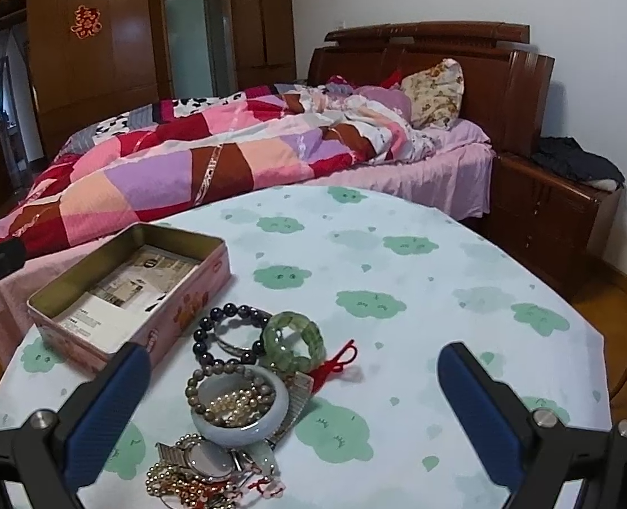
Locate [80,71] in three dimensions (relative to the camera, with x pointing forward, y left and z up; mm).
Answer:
(2266, 2077, 1663)

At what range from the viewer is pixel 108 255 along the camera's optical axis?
377mm

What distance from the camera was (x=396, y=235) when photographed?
1.473 ft

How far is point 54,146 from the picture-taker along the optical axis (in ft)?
8.02

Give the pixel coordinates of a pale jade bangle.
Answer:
(239, 407)

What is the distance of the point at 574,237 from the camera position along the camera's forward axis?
1032mm

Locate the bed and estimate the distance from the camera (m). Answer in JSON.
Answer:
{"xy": [245, 156], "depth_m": 1.010}

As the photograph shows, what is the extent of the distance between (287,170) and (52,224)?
28.19 inches

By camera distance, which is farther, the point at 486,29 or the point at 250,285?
the point at 486,29

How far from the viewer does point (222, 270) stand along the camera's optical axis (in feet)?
1.24

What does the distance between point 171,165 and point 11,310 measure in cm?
63.1

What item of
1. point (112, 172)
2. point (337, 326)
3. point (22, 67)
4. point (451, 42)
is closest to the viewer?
point (337, 326)

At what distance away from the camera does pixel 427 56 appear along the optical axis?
159.9cm

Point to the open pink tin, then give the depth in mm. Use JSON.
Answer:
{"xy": [132, 297], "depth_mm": 354}

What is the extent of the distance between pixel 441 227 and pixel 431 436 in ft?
1.02

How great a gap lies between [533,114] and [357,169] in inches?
34.18

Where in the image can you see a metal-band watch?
[203,457]

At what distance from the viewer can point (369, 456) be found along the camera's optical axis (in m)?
0.20

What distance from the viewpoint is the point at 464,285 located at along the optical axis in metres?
0.35

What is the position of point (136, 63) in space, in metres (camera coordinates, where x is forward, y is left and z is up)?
(2.524, 1.613, 1.765)

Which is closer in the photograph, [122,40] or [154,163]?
[154,163]

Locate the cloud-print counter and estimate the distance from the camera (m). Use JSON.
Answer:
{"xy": [414, 291], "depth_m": 0.356}

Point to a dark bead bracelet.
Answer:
[231, 333]
